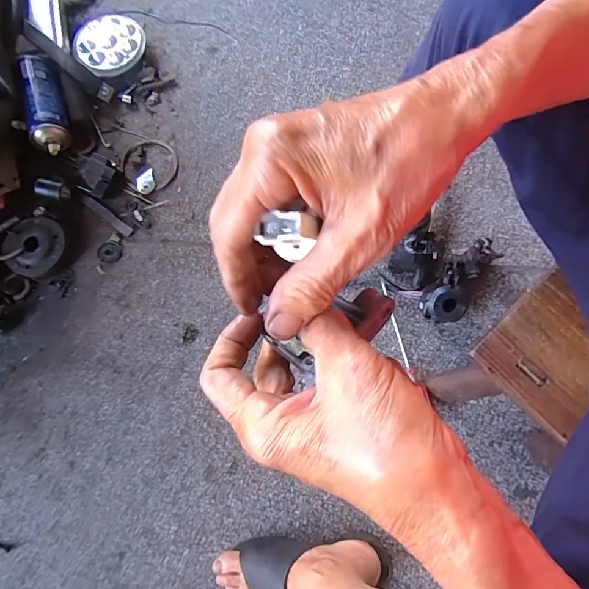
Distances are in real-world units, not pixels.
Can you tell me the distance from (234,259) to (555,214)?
0.981ft

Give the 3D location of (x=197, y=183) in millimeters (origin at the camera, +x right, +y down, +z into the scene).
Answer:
(-174, -198, 715)

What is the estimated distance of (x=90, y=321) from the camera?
2.184 ft

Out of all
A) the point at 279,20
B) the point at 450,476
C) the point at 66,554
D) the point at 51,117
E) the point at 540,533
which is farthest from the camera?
the point at 279,20

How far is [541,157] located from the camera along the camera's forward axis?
1.005 feet

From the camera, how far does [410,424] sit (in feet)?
0.478

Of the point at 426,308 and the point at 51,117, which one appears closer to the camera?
the point at 426,308

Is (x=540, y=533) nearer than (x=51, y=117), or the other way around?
(x=540, y=533)

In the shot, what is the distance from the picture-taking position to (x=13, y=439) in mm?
629

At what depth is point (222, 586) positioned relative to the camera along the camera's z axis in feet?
1.841

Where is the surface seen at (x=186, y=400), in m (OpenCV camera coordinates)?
(-0.170, 0.167, 0.632)

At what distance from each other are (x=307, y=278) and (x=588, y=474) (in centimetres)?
32.2

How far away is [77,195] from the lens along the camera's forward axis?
0.701 meters

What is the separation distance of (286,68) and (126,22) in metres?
0.311

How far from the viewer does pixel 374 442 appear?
5.67 inches

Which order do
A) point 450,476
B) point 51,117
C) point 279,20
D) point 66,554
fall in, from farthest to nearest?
point 279,20 → point 51,117 → point 66,554 → point 450,476

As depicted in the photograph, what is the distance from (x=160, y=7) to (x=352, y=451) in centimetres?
95.2

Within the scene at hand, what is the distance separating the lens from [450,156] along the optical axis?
0.485ft

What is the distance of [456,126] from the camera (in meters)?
0.147

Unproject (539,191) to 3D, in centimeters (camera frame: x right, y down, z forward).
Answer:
(20.2, -8.5, 33.0)

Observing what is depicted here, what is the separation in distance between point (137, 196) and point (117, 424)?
1.260 feet

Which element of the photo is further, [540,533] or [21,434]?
[21,434]

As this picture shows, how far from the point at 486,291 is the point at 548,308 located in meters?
0.196
